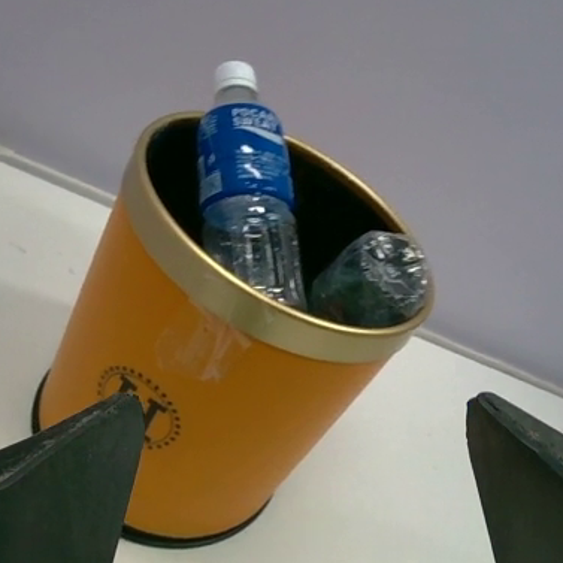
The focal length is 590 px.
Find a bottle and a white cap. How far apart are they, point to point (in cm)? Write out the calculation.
Bottle: at (245, 196), depth ≈ 37.7 cm
White cap: at (232, 72), depth ≈ 40.8 cm
Difference across the image ≈ 9.6 cm
Depth difference = 40.8 - 37.7 = 3.1 cm
Distance = √(difference across the image² + depth difference²) = √(9.6² + 3.1²) = 10.1 cm
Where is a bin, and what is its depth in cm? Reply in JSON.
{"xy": [242, 378], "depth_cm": 34.3}
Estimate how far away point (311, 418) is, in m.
0.392
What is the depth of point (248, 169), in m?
0.378
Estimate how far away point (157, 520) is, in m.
0.440
